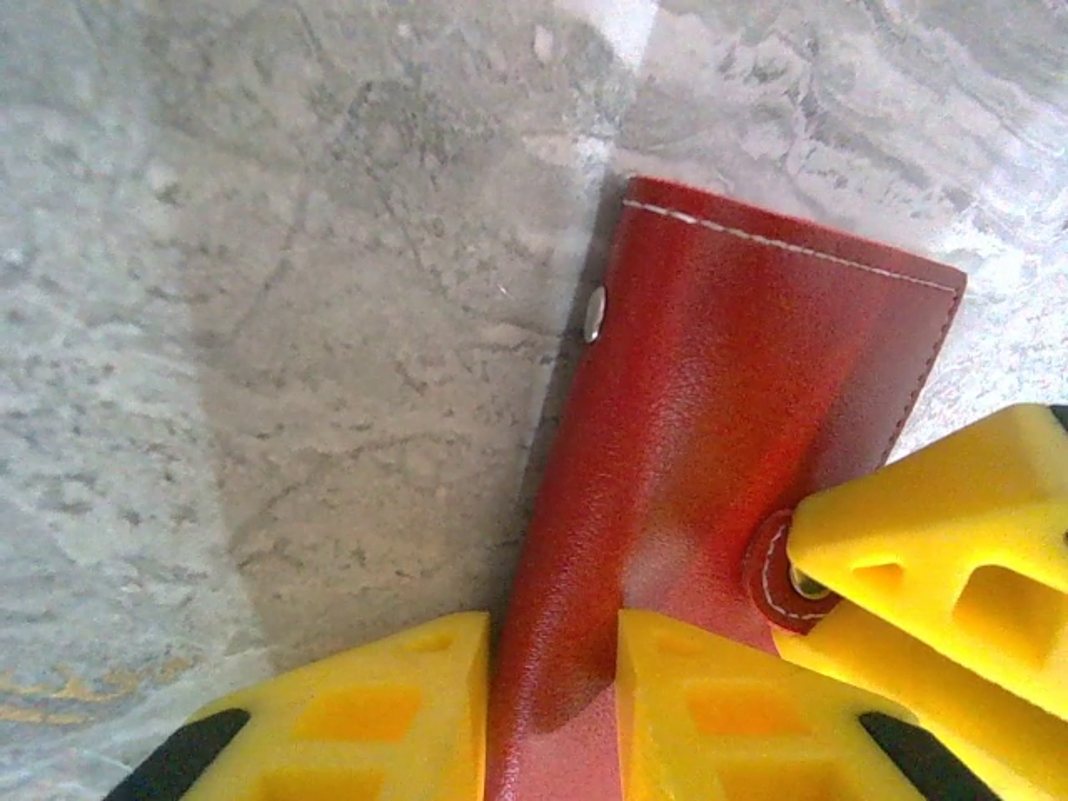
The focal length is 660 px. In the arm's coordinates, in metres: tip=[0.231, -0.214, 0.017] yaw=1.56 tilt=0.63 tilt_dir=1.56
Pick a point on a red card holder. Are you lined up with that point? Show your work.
Red card holder: at (751, 376)
Going straight down, the gripper lands at: (551, 647)
Error right in the image ~ 0.026 m
Error up in the image ~ 0.038 m
Image right, in the arm's axes = (cos(yaw), sin(yaw)) = (cos(1.56), sin(1.56)) = (0.011, 1.000)
Image up, in the arm's axes = (-sin(yaw), cos(yaw)) = (-1.000, 0.011)
Move = error right * image right + error up * image up = 0.026 * (0.011, 1.000) + 0.038 * (-1.000, 0.011) = (-0.038, 0.026) m
New position = tip + move = (0.231, -0.214) + (-0.038, 0.026) = (0.193, -0.188) m
Length of the move = sqrt((-0.038)**2 + 0.026**2) = 0.046 m
Lined up (within 0.02 m)? 0.046 >= 0.02, so no
